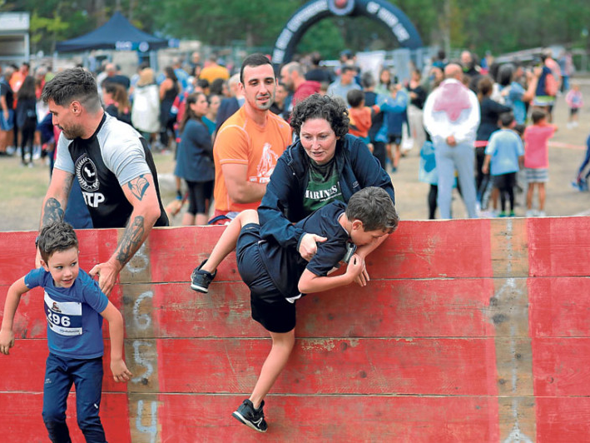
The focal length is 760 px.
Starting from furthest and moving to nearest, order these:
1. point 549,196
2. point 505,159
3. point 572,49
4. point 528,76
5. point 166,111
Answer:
point 572,49
point 528,76
point 166,111
point 549,196
point 505,159

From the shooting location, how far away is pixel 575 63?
5489cm

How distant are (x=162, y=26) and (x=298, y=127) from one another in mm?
56903

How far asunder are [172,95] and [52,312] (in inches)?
489

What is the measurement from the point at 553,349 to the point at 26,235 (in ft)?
9.55

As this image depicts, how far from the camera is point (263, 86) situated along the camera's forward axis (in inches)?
177

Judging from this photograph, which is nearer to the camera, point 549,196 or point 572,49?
point 549,196

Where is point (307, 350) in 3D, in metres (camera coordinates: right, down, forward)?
(0.07, 0.68, 4.05)

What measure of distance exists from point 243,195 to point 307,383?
1.16 meters

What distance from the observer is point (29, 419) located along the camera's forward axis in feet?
14.4

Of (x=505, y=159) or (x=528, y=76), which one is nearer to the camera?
(x=505, y=159)

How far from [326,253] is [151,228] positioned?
44.3 inches

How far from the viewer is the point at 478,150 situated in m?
10.2

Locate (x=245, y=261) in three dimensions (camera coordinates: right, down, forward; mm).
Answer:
(-243, 193, 3721)

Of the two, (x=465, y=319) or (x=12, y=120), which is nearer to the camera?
(x=465, y=319)

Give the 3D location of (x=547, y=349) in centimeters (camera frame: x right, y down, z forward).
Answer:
(128, 65, 382)

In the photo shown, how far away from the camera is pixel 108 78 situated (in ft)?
37.5

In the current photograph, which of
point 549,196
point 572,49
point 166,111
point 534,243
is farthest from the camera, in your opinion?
point 572,49

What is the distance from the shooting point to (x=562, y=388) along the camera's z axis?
12.5 ft

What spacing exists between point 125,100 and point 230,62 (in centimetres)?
2677

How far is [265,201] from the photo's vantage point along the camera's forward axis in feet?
12.2

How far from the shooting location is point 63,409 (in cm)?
394

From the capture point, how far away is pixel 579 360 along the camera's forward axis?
12.4 feet
